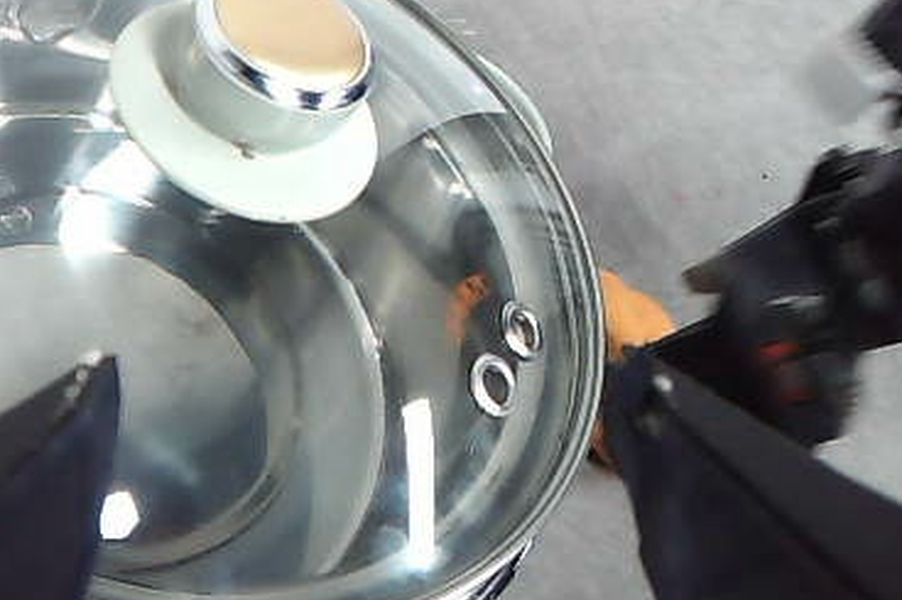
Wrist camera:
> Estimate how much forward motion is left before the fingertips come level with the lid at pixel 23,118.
Approximately 22.8 cm.
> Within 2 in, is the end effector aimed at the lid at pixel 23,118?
No
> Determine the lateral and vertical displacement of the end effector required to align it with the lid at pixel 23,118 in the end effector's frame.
11.1 cm left and 4.1 cm down.
